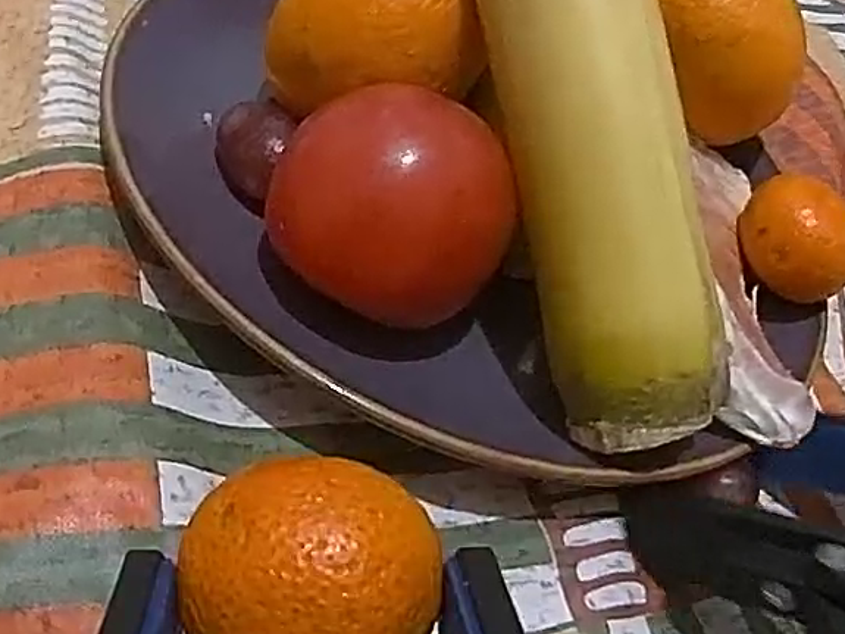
Putting the tomato at [390, 205] and the grape at [252, 139] in a lunchbox without changing their sideways order in the image, on which side does the tomato at [390, 205] end up: right or left? -> right
To drag the tomato at [390, 205] away from the grape at [252, 139], should I pull it leftward in the picture? -> no
